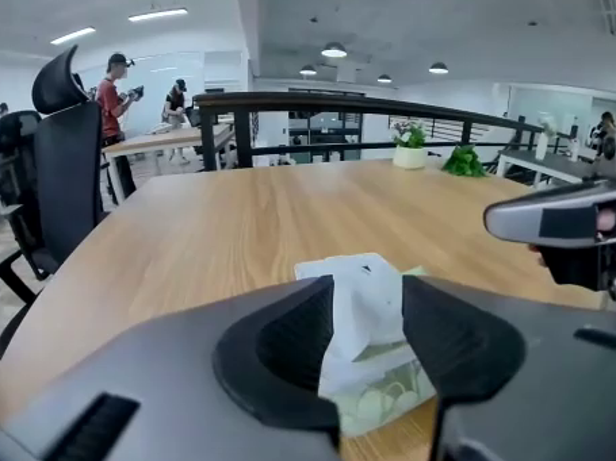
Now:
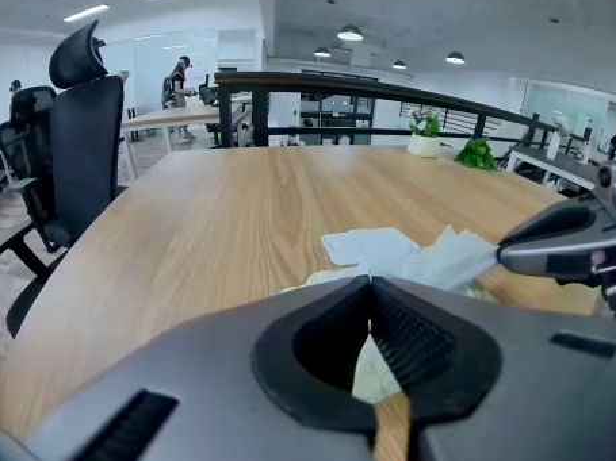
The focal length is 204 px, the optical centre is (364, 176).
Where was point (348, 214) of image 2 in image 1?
[328, 238]
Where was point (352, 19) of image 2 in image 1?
[335, 36]
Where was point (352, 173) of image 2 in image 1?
[337, 192]
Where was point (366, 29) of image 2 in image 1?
[349, 45]
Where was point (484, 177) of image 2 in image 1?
[472, 185]
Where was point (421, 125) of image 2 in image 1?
[405, 136]
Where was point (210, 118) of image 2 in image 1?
[196, 140]
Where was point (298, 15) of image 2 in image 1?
[282, 35]
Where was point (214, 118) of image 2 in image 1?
[199, 140]
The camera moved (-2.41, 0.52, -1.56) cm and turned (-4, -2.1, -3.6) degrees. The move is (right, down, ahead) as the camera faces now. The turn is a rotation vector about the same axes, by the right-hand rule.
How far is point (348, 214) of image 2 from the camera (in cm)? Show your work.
In image 1: (328, 238)
Lens distortion: small
Corrected for the turn = (328, 238) rotated by (4, 2.1, 3.6) degrees = (333, 220)
Parallax in x = 333 − 348 = -15 px
Pixels from centre = 333 − 364 = -31 px
Depth = (focal length × move right − pixels from centre × move ahead) / parallax = (204 × (-2.41) − (-31) × (-1.56)) / (-15) = (-491.64 − 48.36) / (-15) = -540 / (-15) = 36.0 cm
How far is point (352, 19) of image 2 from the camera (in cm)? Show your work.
In image 1: (335, 36)
Lens distortion: too large to triangulate
Estimated depth ≈ 472.2 cm
